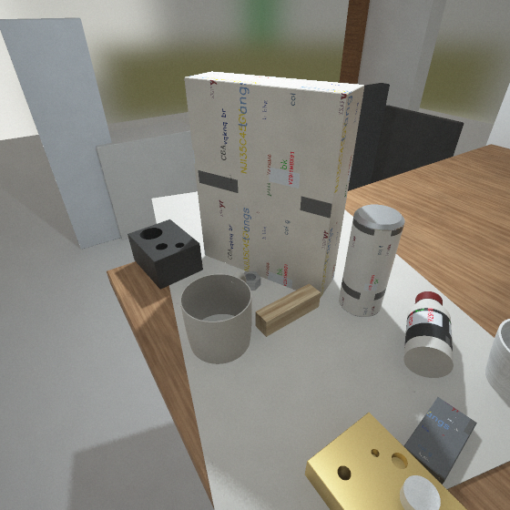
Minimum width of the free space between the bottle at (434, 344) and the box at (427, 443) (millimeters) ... 27
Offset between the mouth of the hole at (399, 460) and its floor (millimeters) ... 8
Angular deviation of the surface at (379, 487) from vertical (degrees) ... 90
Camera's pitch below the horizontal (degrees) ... 36
